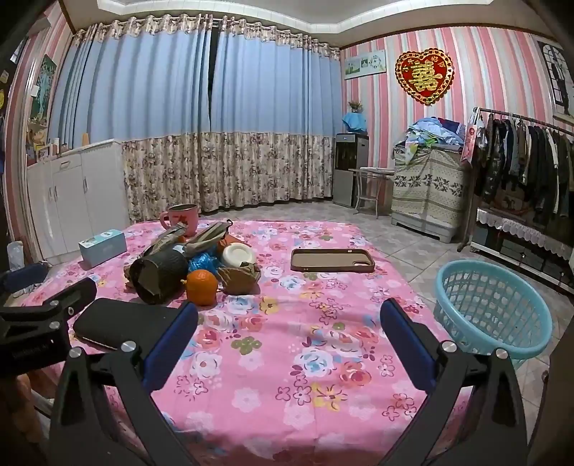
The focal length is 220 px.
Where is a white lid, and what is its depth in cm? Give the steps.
Pixel: (237, 253)
Edges: (221, 255), (254, 255)
Size in the image = 254 − 221 = 33 px
Real size ≈ 5.6 cm
Depth = focal length × real size / size in the image = 220 × 5.6 / 33 = 37.3 cm
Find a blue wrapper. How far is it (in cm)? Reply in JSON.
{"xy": [202, 262], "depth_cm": 30.7}
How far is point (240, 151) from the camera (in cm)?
243.7
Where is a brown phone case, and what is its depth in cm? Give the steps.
Pixel: (331, 259)
Edges: (290, 260), (374, 260)
Size in the image = 374 − 290 = 84 px
Real size ≈ 15.5 cm
Depth = focal length × real size / size in the image = 220 × 15.5 / 84 = 40.6 cm
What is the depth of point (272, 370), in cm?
17.6
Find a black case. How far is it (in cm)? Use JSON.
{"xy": [121, 322], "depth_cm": 18.8}
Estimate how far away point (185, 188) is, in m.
2.211
